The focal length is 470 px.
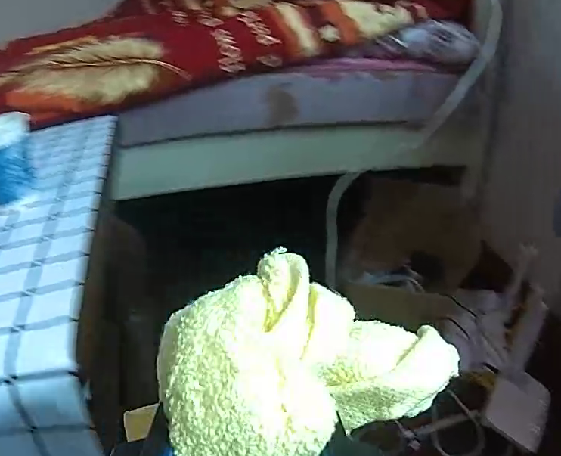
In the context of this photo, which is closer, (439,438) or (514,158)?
(439,438)

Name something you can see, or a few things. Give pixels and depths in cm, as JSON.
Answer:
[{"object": "yellow cloth", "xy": [269, 378], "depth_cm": 9.5}]

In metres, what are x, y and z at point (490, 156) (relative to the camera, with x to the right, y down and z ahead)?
(0.463, -0.167, 0.947)

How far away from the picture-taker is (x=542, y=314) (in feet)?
2.20

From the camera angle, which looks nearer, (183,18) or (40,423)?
(40,423)

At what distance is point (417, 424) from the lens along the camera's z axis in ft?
2.20

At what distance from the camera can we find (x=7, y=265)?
30.7cm

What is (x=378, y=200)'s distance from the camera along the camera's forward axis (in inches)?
39.59

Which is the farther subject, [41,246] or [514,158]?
[514,158]

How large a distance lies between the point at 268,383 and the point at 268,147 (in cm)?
75.0

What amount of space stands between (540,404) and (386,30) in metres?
0.70

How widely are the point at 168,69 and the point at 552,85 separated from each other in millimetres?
677

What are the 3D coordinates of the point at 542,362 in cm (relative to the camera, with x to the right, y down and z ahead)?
(51.9, 24.4, 77.6)

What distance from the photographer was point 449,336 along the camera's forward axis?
81.3cm

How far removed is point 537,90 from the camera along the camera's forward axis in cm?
76.9

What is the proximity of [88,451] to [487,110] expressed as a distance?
94.5 centimetres

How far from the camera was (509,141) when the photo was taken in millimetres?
877

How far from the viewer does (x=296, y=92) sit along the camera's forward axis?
0.78 m
